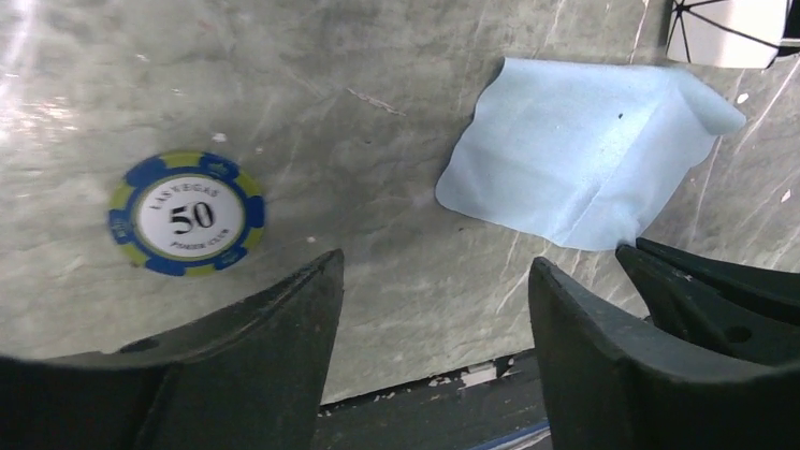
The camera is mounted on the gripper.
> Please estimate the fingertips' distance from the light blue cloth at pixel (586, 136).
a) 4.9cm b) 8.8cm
b
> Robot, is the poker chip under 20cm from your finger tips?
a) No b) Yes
b
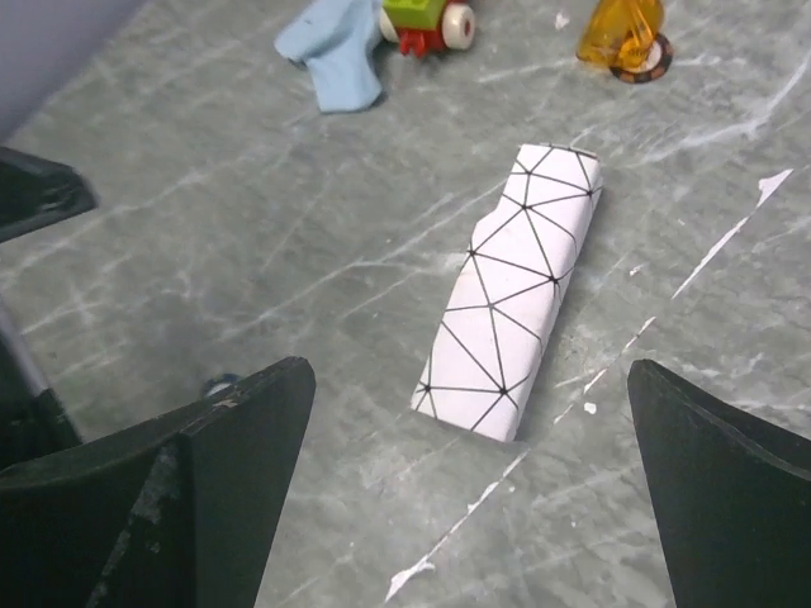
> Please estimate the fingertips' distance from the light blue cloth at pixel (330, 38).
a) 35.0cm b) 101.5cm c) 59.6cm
a
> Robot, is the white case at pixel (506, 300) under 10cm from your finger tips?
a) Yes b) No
b
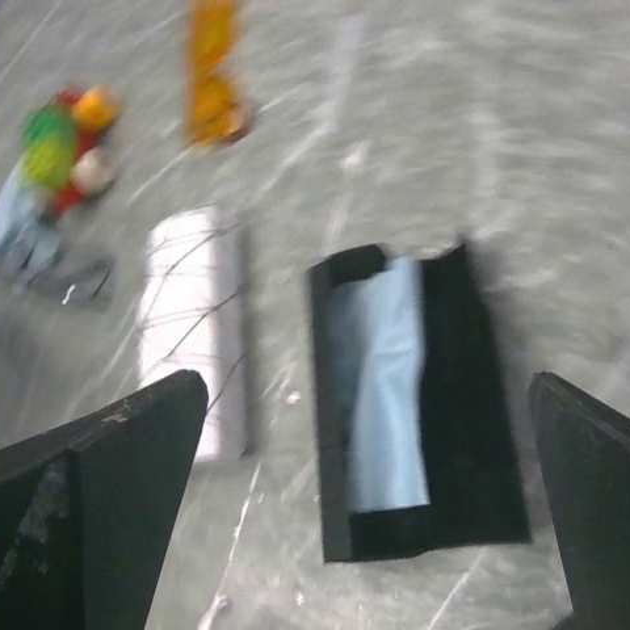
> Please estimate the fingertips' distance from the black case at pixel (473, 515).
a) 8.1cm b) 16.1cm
b
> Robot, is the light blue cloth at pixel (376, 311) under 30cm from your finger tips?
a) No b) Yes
b
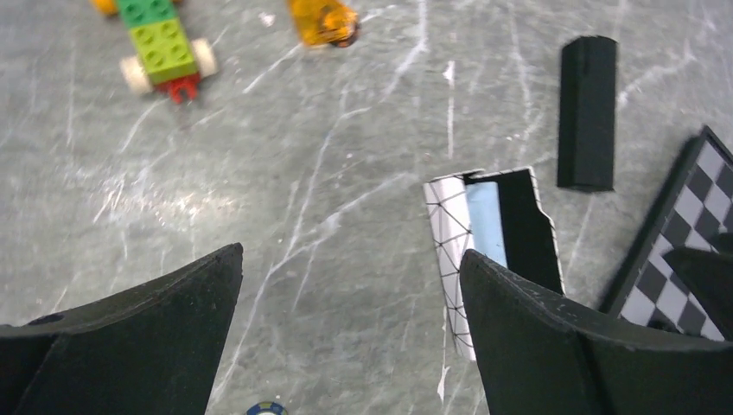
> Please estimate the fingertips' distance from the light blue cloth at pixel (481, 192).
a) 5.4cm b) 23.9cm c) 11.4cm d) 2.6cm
b
